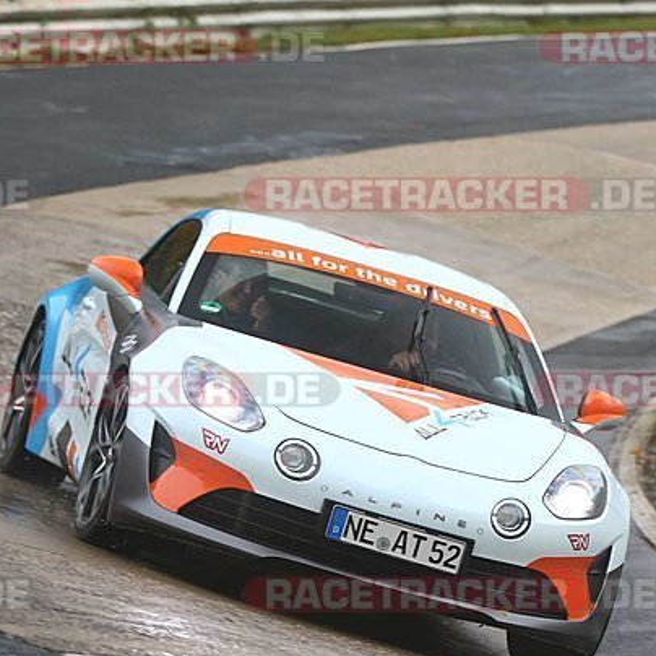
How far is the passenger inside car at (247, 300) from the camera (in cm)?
1739.1
